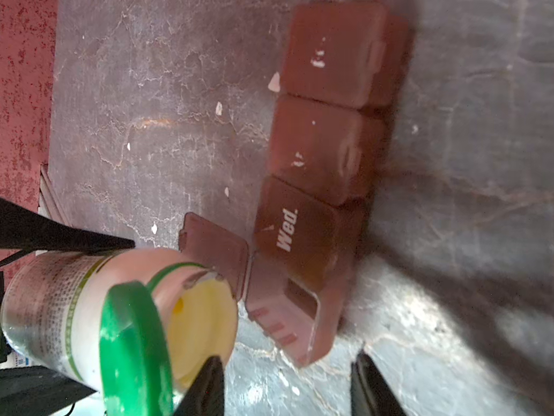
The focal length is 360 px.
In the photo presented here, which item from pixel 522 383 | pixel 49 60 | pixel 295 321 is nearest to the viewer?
pixel 522 383

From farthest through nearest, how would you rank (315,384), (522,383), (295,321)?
(315,384) > (295,321) > (522,383)

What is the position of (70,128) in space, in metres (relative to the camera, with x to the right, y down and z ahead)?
(-0.264, -0.098, 0.461)

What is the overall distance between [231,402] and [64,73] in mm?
463

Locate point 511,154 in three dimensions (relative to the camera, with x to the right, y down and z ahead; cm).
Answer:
(6.3, -1.4, 9.5)

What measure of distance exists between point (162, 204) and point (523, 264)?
22.3cm

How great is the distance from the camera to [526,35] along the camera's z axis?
0.09m

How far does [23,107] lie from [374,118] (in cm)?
65.6

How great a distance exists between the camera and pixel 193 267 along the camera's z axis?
0.13 metres

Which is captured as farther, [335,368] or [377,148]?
[335,368]

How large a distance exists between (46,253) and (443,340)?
159mm

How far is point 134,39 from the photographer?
288 mm

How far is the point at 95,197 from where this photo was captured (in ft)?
1.28

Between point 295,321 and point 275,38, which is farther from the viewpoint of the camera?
point 275,38

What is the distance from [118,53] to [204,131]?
6.70 inches

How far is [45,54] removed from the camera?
568 millimetres

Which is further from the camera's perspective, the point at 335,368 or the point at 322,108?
the point at 335,368

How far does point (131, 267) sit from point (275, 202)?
0.180 ft

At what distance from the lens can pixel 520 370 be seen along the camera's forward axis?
0.10 metres

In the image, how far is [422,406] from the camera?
12.2 centimetres

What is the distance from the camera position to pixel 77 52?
1.385 feet

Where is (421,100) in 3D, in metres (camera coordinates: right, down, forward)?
(0.046, -0.032, 0.112)

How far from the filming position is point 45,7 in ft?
1.78
